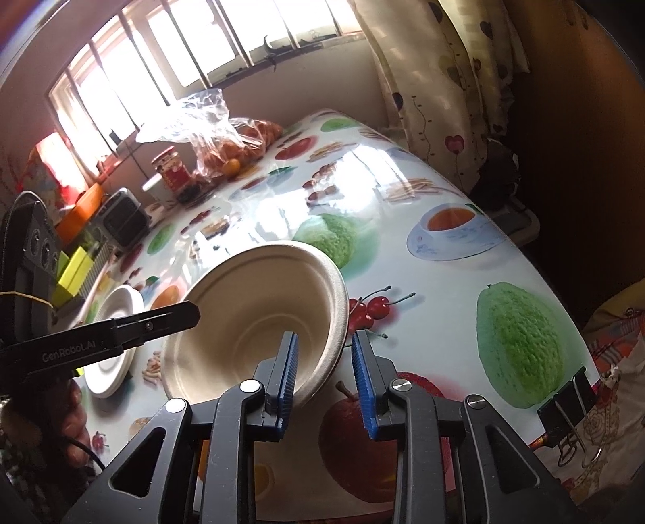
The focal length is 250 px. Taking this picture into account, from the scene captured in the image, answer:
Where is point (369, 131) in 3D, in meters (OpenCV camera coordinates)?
(0.088, -0.261, 0.394)

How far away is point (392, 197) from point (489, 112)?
2.407 ft

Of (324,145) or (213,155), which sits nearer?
(324,145)

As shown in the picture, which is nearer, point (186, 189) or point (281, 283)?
point (281, 283)

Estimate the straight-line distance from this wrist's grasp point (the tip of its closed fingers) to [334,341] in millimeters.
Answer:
21

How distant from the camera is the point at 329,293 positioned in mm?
140

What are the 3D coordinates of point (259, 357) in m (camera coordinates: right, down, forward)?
(-0.047, 0.062, 0.173)

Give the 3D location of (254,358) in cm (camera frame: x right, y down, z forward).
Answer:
(-5.0, 6.3, 17.3)

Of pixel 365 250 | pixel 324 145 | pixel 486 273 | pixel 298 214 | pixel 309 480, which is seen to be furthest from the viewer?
pixel 324 145

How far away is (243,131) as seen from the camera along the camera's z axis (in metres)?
0.480

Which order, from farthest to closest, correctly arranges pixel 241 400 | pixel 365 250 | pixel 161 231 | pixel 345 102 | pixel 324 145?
pixel 345 102
pixel 161 231
pixel 324 145
pixel 365 250
pixel 241 400

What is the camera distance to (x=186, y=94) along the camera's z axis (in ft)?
1.854

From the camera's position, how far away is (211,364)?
160mm

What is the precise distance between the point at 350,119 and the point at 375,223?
373mm

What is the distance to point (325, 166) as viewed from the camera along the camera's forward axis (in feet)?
1.157

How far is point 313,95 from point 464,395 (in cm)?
76.8

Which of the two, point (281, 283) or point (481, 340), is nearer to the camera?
point (481, 340)

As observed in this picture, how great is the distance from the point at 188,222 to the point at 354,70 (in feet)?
2.056

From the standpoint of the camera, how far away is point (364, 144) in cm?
35.0

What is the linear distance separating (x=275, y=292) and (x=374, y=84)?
737mm

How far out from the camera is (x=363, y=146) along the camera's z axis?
34.6cm

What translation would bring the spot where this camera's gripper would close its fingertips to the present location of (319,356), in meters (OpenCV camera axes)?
(-0.003, 0.016, 0.023)

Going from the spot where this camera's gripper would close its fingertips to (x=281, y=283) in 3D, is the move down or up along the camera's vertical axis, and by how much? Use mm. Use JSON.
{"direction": "up", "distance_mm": 30}

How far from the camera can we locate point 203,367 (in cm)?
15.3

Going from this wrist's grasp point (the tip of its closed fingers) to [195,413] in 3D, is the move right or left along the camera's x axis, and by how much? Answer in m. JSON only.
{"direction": "left", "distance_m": 0.043}

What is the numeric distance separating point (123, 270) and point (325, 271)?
533 mm

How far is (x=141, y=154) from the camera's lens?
0.606 metres
